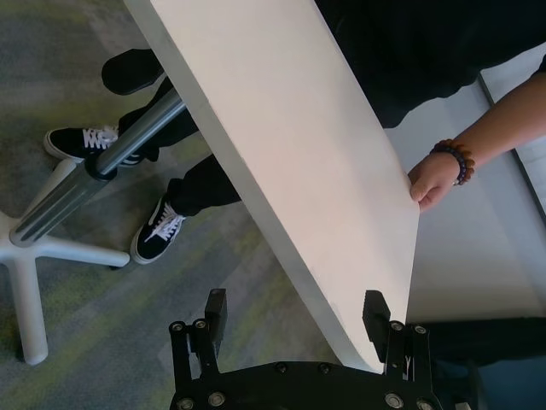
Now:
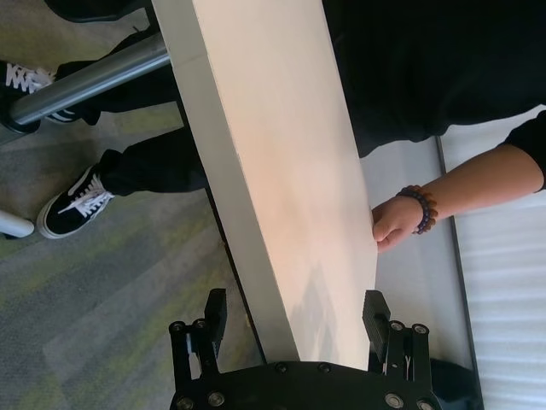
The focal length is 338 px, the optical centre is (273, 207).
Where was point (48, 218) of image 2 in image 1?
[138, 247]
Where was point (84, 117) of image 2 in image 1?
[147, 156]
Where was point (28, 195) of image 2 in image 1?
[119, 231]
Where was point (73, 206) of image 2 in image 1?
[155, 233]
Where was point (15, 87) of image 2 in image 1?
[92, 146]
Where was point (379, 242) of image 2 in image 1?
[419, 201]
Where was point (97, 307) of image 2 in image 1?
[193, 316]
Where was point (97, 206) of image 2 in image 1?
[174, 229]
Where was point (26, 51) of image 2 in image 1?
[93, 115]
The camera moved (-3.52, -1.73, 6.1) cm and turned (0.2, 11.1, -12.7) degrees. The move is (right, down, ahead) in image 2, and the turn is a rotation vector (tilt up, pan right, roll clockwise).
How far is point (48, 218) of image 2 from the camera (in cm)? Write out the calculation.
Match in image 1: (138, 247)
Lens distortion: small
With the camera's turn undone = (138, 247) rotated by (-0.2, -11.1, 12.7) degrees = (48, 211)
Parallax in y = 211 − 218 = -7 px, too small to triangulate
Estimated depth ≈ 82.4 cm
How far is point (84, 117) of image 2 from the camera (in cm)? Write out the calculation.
Match in image 1: (147, 156)
Lens distortion: small
With the camera's turn undone = (147, 156) rotated by (-0.2, -11.1, 12.7) degrees = (83, 116)
Parallax in x = 83 − 84 = -1 px, too small to triangulate
Estimated depth ≈ 85.5 cm
